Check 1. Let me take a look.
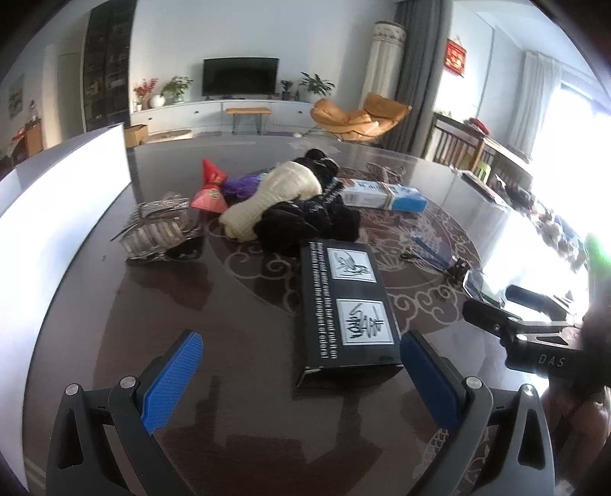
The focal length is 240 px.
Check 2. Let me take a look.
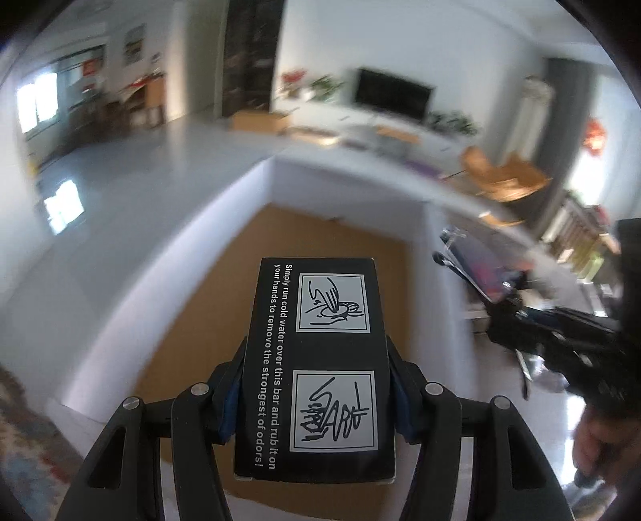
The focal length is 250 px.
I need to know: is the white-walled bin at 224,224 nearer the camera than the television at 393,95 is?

yes

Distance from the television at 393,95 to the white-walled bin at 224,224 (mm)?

2870 mm

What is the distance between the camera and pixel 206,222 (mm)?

292 mm

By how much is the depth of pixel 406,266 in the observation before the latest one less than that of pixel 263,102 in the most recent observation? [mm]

2292 mm

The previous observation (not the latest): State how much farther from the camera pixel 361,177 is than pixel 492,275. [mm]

141 mm

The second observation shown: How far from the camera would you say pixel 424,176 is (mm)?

2099 mm

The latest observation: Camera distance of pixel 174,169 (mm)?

1807 mm

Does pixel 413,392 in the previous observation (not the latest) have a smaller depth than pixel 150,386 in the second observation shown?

yes

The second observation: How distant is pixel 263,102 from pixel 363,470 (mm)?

3403 mm

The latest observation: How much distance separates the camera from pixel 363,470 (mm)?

63 mm

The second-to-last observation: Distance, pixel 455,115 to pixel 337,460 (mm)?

3416 mm

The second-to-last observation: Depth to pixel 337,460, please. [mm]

97 mm

